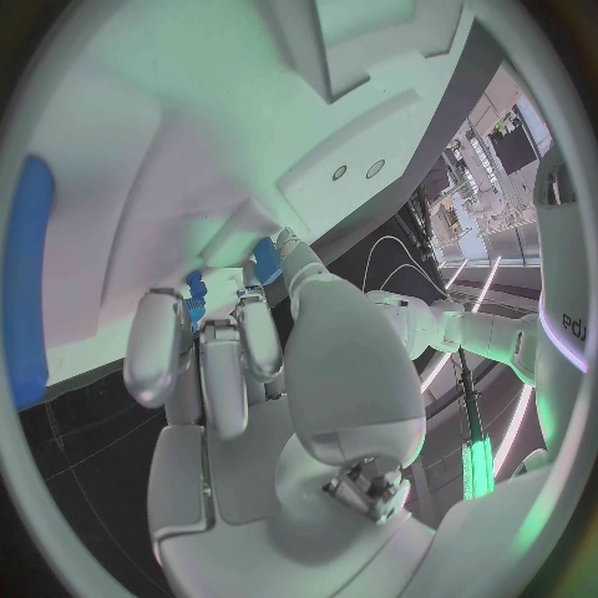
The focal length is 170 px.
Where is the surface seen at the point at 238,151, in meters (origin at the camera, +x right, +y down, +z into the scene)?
(-0.024, -0.051, 0.060)

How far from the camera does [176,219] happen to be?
0.067 metres

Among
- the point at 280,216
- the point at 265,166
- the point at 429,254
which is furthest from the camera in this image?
the point at 429,254

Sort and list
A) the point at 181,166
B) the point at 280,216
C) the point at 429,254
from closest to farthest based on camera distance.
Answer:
the point at 181,166, the point at 280,216, the point at 429,254

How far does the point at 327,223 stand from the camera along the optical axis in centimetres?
20.2

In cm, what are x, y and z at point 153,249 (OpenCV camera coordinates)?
(-7.4, -2.1, 7.0)

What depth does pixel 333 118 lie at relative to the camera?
6.8 cm

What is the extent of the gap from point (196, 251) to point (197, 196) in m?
0.042

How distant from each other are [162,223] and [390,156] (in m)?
0.180

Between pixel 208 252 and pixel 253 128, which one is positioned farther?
pixel 208 252

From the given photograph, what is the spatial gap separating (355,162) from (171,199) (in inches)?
4.66

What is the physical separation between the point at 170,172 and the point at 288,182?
67 millimetres

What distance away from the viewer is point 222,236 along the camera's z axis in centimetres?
10.1

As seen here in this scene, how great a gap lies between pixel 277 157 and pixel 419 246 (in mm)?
741

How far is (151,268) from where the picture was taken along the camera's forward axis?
0.078m

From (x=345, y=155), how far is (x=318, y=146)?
0.021 meters

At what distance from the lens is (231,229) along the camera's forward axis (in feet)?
0.326

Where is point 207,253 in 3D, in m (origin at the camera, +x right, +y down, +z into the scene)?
(-0.059, -0.025, 0.105)

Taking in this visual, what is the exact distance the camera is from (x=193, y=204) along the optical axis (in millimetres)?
68

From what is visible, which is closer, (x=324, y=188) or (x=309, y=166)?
(x=309, y=166)

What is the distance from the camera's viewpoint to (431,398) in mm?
2248

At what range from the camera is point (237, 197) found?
84 mm

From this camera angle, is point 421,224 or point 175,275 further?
point 421,224
